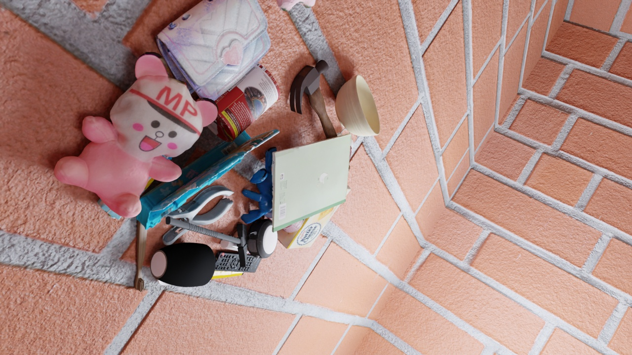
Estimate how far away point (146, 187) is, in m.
0.673
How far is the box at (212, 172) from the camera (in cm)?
74.8
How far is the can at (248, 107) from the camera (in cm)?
76.1
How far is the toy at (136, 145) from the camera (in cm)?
63.1
